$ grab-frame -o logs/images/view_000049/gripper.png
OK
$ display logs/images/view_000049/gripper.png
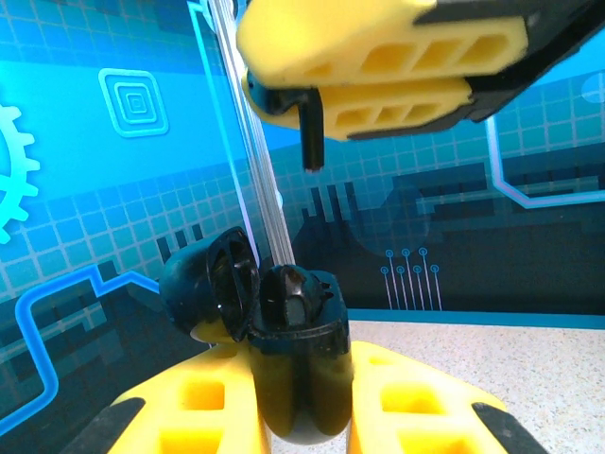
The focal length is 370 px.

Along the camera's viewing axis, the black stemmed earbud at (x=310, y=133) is 9.9 centimeters out.
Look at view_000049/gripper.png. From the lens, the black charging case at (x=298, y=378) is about 6.5 centimeters away.
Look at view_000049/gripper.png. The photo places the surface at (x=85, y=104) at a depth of 56.9 centimeters.
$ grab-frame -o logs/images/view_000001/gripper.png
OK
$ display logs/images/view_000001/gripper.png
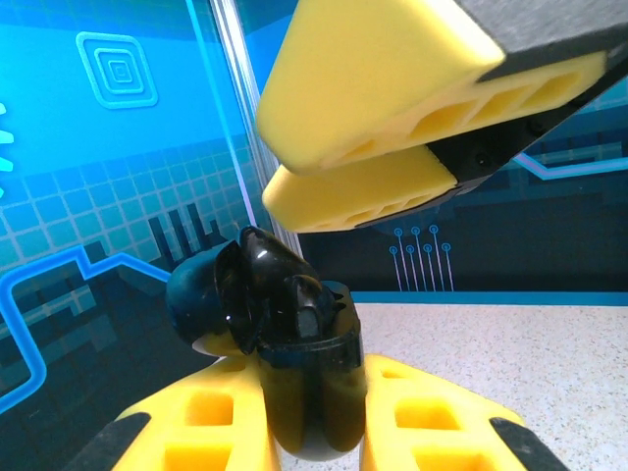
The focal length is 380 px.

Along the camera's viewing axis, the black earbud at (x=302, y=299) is 7.7 centimeters out.
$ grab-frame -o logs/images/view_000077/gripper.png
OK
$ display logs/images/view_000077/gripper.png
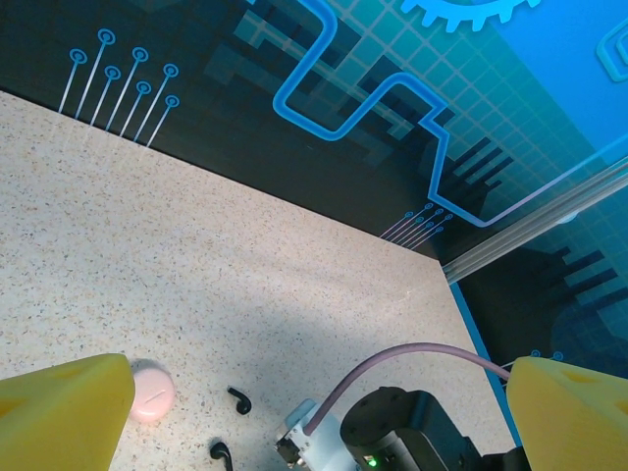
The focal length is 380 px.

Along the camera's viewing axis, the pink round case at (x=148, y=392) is 34.8 centimeters out.
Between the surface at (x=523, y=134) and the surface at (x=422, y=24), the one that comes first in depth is the surface at (x=422, y=24).
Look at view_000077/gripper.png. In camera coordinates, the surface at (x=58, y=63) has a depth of 43.7 centimeters.
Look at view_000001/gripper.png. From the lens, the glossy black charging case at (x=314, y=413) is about 7.6 centimeters away.
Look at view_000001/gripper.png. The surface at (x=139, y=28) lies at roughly 64.6 centimeters from the camera.
